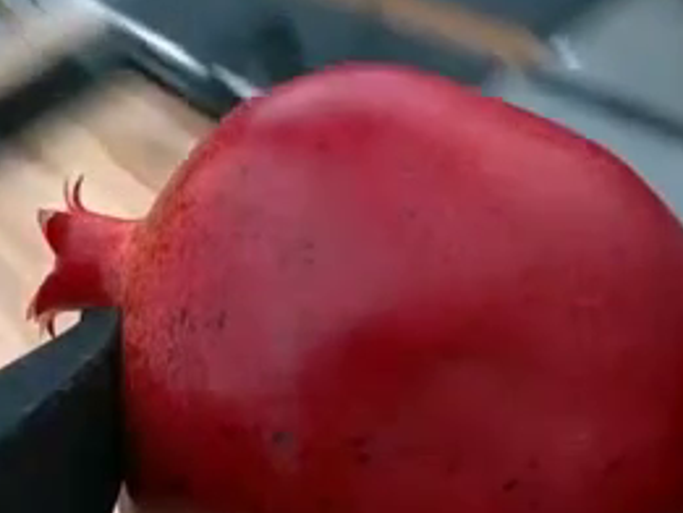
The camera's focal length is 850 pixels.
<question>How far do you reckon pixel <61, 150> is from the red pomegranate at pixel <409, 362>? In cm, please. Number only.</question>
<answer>56.5</answer>
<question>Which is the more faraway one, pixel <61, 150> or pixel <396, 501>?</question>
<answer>pixel <61, 150></answer>
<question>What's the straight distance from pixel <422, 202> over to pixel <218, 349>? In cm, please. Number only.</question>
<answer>2.6</answer>
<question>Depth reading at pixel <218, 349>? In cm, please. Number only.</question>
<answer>8.7</answer>
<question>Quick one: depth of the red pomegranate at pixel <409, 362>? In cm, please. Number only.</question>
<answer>8.4</answer>
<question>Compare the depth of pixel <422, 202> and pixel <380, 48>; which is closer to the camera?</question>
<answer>pixel <422, 202></answer>
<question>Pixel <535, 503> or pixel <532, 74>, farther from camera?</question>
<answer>pixel <532, 74></answer>
